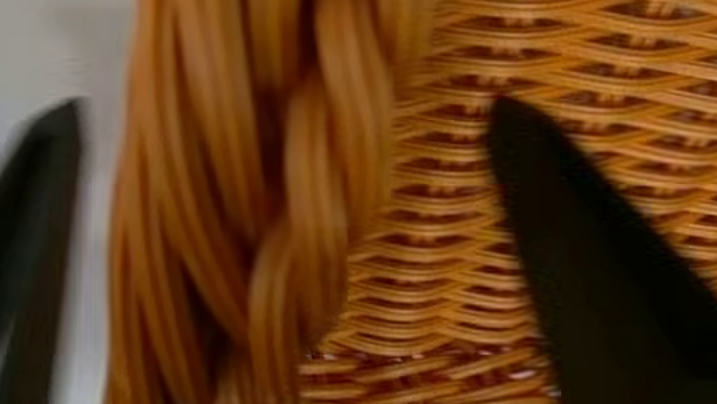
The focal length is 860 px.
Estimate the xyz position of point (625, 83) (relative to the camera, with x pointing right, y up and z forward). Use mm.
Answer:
(45, 21, 154)

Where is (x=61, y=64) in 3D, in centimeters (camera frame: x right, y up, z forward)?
(-4.8, 2.2, 13.4)

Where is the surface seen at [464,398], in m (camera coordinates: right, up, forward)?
(0.022, -0.042, 0.192)

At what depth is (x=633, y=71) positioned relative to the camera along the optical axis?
153 mm

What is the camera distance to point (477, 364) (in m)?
0.19

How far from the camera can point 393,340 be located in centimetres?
18.5

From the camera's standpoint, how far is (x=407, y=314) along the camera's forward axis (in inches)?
7.11

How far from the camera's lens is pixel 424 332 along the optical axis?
0.19m

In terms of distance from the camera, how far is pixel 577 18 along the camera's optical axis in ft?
0.47

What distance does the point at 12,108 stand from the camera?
13.6cm

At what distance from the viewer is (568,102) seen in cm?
15.3

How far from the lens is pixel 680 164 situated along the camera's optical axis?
17.0 centimetres

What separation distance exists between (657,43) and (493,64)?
2.8 cm
